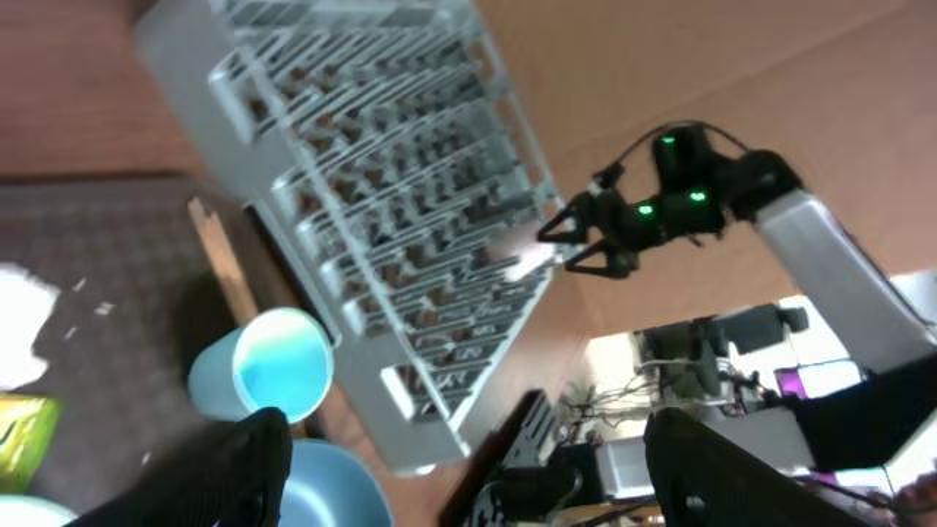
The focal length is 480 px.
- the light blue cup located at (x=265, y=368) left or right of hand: left
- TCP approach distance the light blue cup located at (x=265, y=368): 0.234 m
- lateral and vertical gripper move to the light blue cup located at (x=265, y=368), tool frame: left 0.165 m, then down 0.170 m
